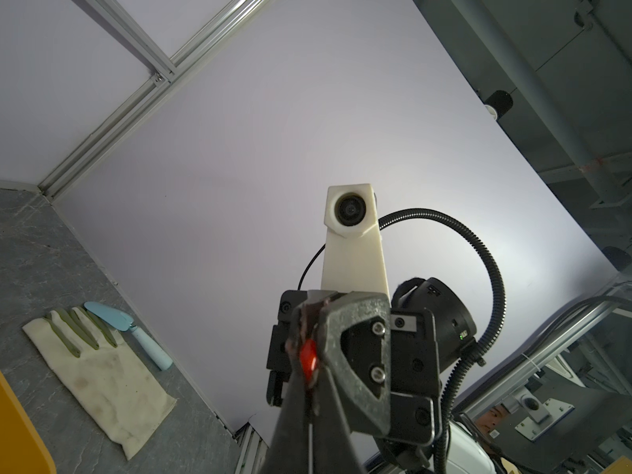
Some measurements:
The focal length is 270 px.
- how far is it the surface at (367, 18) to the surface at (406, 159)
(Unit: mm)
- Measured in 3D, the distance from the surface at (367, 18) to the surface at (406, 159) is 328 mm.
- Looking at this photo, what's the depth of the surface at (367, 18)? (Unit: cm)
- In camera coordinates, the surface at (367, 18) has a depth of 63.7 cm.
